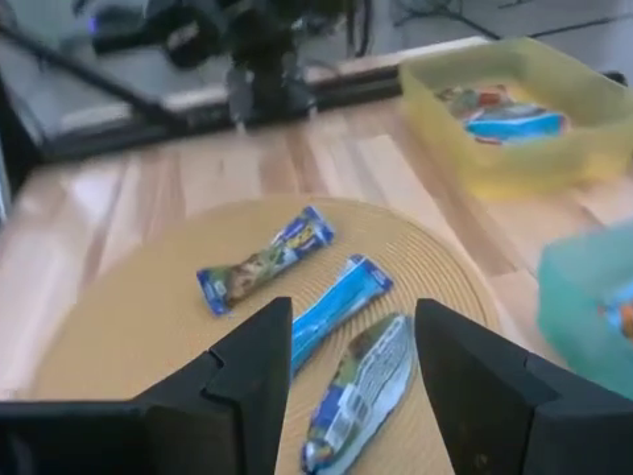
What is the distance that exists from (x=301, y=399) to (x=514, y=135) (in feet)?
1.286

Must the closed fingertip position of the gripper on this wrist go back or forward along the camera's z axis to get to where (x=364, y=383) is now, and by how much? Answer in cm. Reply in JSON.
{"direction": "forward", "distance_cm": 17.1}

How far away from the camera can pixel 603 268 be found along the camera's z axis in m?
0.316

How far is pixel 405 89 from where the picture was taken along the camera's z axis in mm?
596

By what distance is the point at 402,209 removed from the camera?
1.470 feet

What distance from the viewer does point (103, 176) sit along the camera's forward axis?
1.917ft

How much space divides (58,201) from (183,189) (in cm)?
17.2

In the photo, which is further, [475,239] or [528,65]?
[528,65]

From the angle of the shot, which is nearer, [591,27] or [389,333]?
[389,333]

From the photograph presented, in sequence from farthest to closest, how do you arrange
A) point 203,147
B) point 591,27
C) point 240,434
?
point 591,27, point 203,147, point 240,434

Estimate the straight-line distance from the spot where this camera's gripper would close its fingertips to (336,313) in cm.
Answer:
22.3

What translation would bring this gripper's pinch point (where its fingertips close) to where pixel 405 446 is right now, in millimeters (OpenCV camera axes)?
(45, 112, 156)

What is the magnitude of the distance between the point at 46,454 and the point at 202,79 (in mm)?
755

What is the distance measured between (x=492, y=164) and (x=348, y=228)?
15.2 centimetres

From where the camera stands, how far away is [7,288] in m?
0.432

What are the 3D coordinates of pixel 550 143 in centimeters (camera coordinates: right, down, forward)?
(22.2, -9.0, 40.3)

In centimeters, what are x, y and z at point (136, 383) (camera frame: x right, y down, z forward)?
(-13.8, 11.2, 32.4)

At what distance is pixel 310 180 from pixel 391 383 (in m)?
0.285

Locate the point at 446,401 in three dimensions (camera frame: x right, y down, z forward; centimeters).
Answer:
(2.6, 3.3, 8.6)

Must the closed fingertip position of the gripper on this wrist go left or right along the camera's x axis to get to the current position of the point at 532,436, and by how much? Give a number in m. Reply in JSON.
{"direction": "right", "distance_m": 0.019}

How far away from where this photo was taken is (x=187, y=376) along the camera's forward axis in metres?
0.065

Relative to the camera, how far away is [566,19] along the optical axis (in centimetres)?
305.5

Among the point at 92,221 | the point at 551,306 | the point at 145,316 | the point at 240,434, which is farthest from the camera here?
the point at 92,221

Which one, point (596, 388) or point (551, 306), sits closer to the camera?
point (596, 388)

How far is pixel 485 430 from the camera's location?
0.229ft

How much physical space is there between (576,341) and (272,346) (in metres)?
0.274

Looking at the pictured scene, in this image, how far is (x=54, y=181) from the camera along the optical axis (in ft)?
1.943
